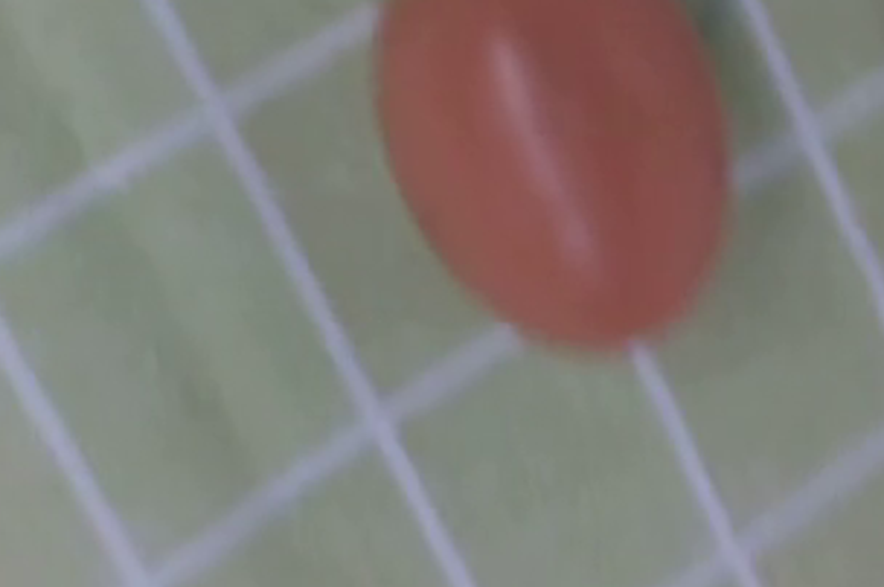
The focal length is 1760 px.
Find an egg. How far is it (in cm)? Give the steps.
Pixel: (559, 120)
Edges: (403, 189), (702, 53)
Size in pixels = sqrt((702 - 403)^2 + (189 - 53)^2) = 328 px
Actual size ≈ 4.2 cm
Depth = focal length * actual size / size in pixels = 1760 * 4.2 / 328 = 22.5 cm
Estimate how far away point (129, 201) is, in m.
0.24
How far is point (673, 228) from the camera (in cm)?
22.2
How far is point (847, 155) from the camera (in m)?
0.28
